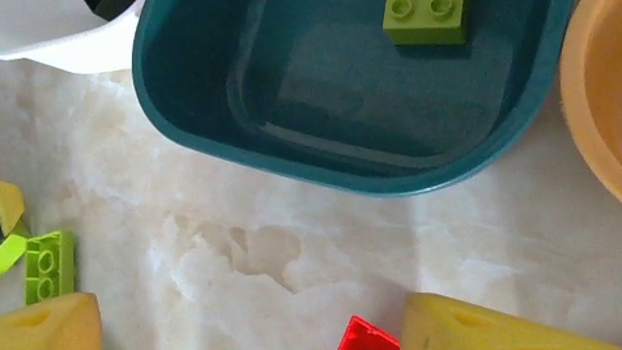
<question>For the shortest reach from an image edge to the orange tub seen at (616, 41), should the arm enter from the right or left edge?
a. right
b. left</question>
<answer>a.</answer>
<question>If someone blew on the orange tub seen at (616, 41) from the side facing away from the middle of the photo, which way would it drift in the image, left or right?
a. left
b. right</question>
<answer>a.</answer>
